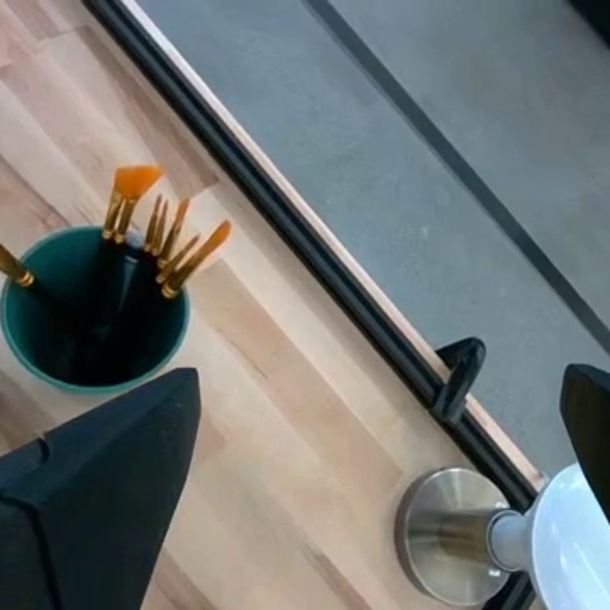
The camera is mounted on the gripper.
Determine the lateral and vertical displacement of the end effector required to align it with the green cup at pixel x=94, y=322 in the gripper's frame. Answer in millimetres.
157 mm left, then 70 mm down.
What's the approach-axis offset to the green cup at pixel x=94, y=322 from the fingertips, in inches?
7.9 in.
